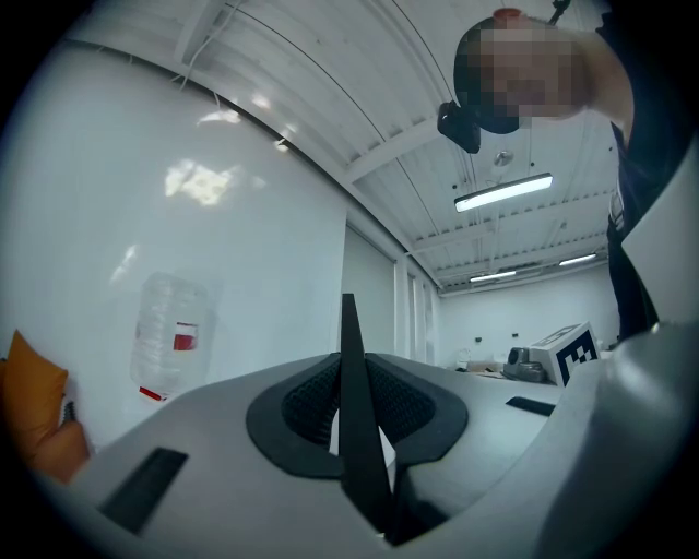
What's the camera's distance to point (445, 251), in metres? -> Around 3.40 meters.
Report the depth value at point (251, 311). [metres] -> Approximately 0.90 meters.
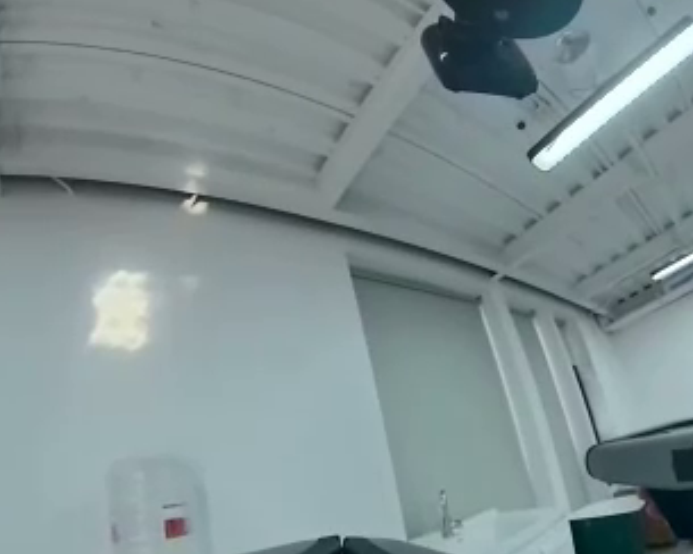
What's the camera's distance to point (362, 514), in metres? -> Around 1.33 meters.
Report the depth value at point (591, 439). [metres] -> Approximately 2.98 meters.
